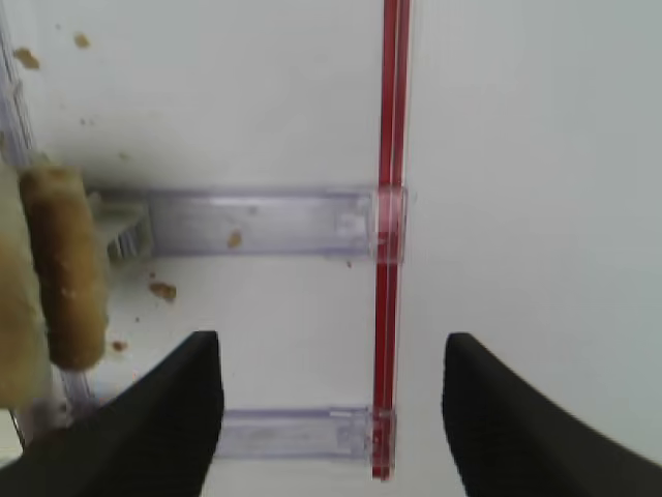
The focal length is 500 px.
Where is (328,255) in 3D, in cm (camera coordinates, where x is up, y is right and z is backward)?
(-1.1, -0.3, -24.0)

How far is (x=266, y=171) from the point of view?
22.4cm

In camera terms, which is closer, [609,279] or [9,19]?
[9,19]

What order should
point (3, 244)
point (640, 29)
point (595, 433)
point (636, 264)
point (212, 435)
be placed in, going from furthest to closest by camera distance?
point (636, 264), point (640, 29), point (3, 244), point (212, 435), point (595, 433)

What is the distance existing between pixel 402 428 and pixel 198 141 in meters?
0.189

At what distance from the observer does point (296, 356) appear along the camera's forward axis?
0.264 metres

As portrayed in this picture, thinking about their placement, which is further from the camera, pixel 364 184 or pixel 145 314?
pixel 145 314

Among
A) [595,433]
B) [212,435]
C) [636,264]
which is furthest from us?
[636,264]

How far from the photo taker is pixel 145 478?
7.6 centimetres

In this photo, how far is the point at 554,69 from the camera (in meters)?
0.207

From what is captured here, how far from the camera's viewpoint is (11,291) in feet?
0.451

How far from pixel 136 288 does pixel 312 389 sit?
106mm

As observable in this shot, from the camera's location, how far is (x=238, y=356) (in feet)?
0.869

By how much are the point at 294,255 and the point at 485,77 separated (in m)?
0.115

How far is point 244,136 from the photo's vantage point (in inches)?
8.61

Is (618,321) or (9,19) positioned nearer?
(9,19)

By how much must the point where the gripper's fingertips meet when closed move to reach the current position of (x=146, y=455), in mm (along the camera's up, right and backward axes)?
(-1, -28, 42)

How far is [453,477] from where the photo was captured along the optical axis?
298 millimetres

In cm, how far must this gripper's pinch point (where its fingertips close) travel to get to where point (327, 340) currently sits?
14.3

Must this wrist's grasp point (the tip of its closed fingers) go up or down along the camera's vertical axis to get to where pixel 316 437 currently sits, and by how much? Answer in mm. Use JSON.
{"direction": "down", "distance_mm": 82}

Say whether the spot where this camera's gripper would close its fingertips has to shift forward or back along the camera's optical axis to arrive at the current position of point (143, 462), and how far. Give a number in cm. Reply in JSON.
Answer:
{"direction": "back", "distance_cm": 4.4}

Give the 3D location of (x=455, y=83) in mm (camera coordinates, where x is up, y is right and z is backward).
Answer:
(62, 50, -209)

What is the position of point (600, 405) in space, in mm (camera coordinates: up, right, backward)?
(-93, 144, -275)

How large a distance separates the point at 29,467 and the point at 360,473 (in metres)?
0.261

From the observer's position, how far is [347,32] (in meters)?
0.202

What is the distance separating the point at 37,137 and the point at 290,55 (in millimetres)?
115

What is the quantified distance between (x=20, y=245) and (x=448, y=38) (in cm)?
16.7
